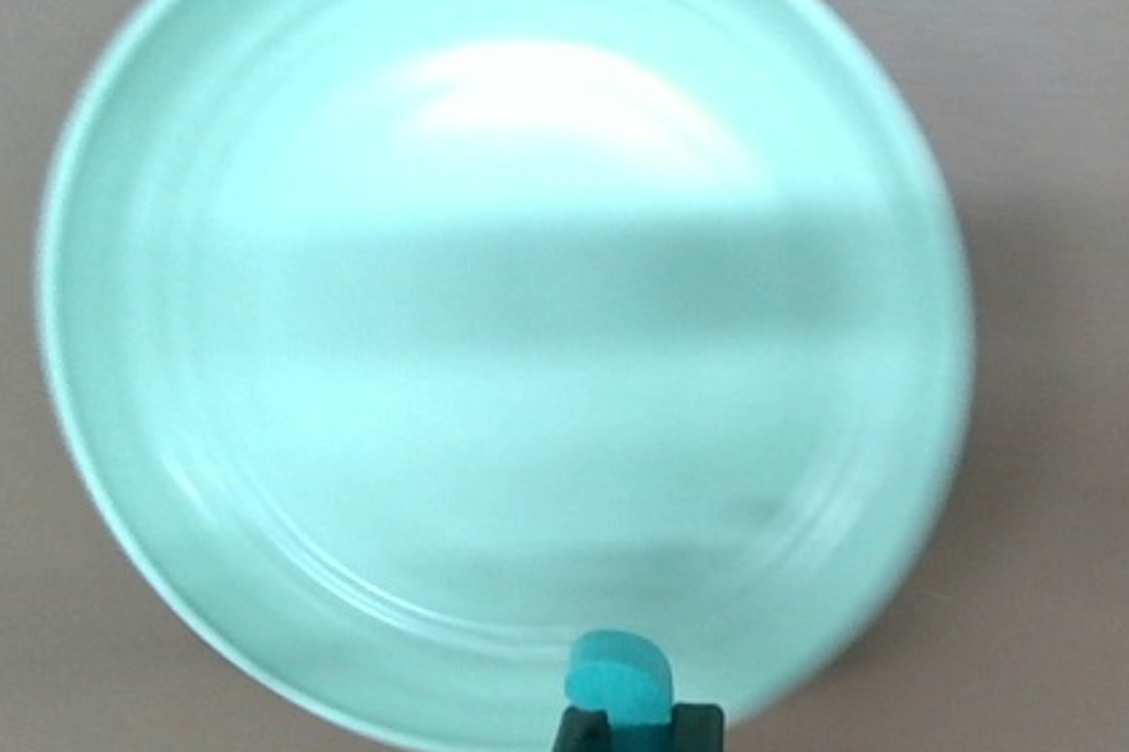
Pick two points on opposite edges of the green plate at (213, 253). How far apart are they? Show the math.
True size ≈ 19.8 cm
Opposite edges: (57, 412), (950, 204)
Size in pixels = √((950 - 57)² + (412 - 204)²) = 917 px
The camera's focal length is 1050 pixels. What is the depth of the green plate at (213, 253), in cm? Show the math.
Depth = focal length · true size / size in pixels = 1050 · 19.8 / 917 = 22.7 cm
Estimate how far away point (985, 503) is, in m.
0.256
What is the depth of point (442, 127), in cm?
23.1
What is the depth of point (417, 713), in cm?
25.3
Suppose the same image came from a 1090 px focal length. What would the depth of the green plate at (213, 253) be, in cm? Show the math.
Depth = focal length · true size / size in pixels = 1090 · 19.8 / 917 = 23.5 cm
